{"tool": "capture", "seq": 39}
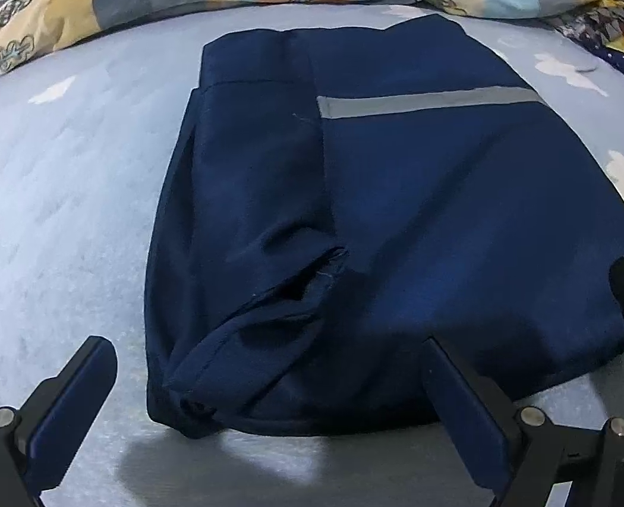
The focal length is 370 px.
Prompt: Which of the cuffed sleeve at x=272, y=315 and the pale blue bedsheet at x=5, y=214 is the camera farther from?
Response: the pale blue bedsheet

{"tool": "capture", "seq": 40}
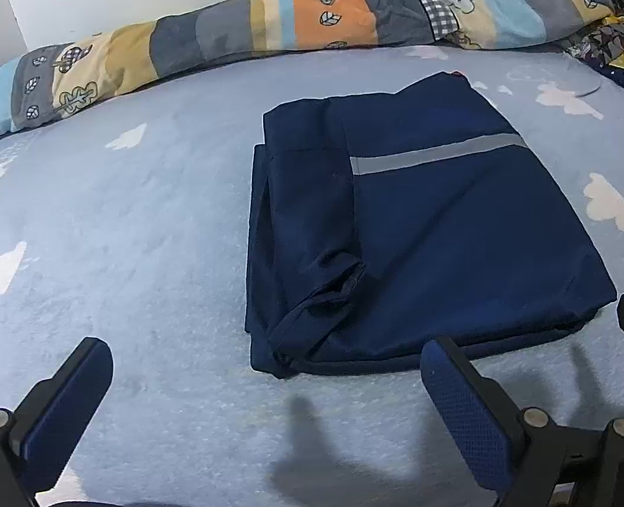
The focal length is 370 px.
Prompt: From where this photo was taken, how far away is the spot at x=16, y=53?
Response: about 0.831 m

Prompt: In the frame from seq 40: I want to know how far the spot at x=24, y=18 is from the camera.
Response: about 0.804 m

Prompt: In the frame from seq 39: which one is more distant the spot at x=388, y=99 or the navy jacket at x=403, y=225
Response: the spot at x=388, y=99

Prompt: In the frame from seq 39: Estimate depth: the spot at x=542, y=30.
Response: about 0.556 m

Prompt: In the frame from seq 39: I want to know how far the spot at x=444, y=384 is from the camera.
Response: about 0.093 m

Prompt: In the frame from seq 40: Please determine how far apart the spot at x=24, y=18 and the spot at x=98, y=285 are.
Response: about 1.313 m

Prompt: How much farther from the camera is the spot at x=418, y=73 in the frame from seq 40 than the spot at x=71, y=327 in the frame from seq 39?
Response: 0.403 m

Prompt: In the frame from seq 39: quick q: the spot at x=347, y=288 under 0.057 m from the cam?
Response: nope

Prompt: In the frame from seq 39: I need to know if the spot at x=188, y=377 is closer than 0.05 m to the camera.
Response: nope

